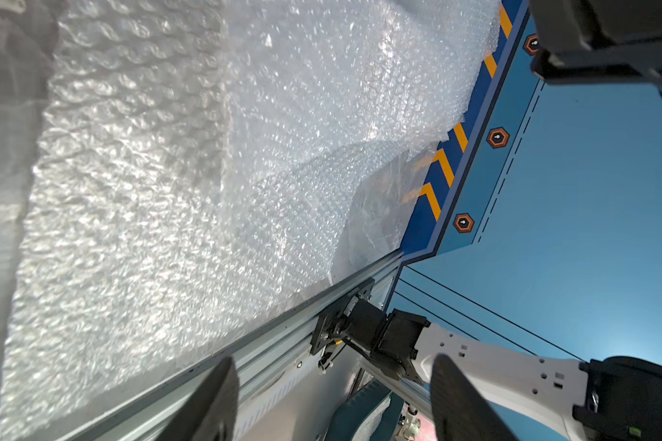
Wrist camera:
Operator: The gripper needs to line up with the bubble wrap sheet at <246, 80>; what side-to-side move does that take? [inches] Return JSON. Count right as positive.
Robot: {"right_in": -2.1}
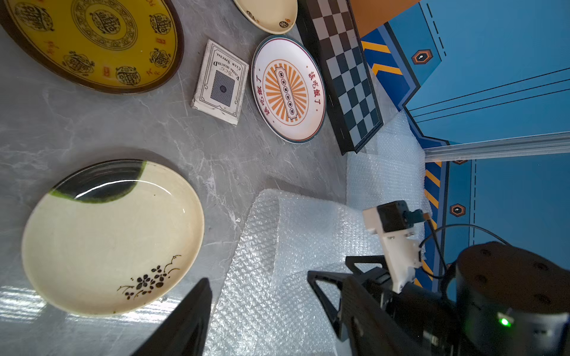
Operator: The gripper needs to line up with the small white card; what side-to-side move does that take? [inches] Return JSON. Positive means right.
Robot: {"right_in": -3.1}
